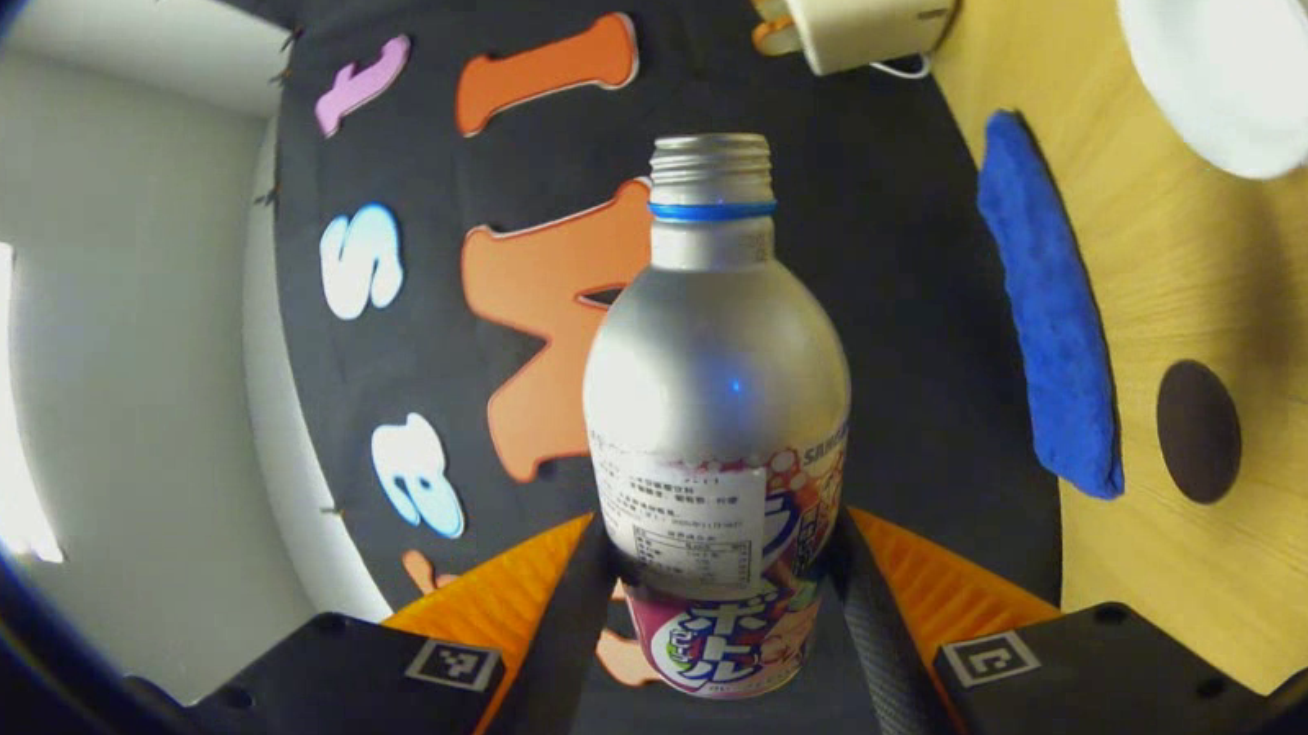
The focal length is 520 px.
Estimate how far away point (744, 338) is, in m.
0.101
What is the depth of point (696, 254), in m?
0.105
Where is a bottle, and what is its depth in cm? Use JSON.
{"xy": [714, 401], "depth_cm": 9.7}
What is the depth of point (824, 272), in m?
0.552
